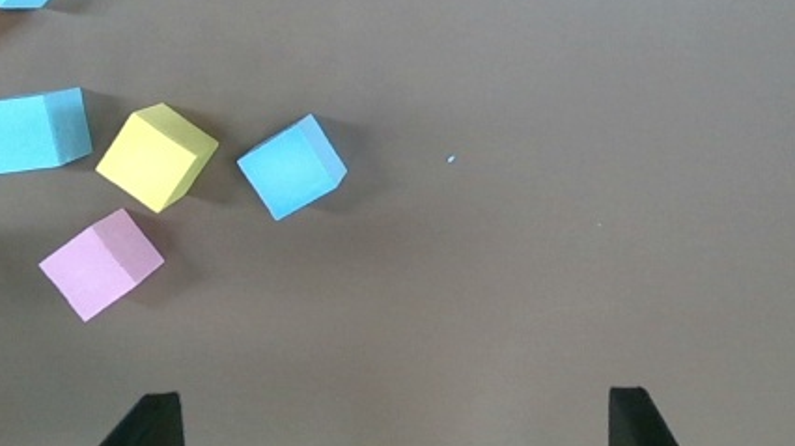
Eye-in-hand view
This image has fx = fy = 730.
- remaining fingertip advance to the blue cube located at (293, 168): 43 cm.
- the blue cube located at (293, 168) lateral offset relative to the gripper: Left by 11 cm.
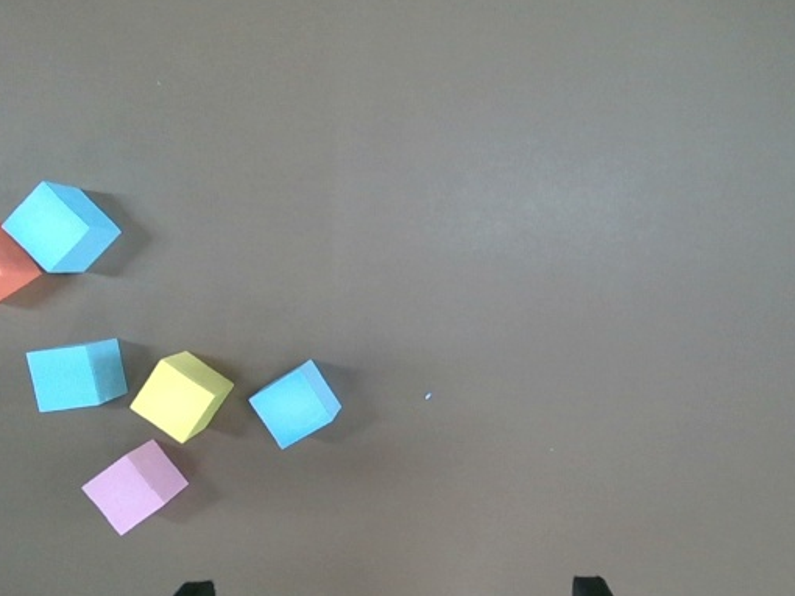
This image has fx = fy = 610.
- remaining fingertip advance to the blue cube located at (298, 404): 42 cm.
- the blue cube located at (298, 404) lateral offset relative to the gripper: Left by 12 cm.
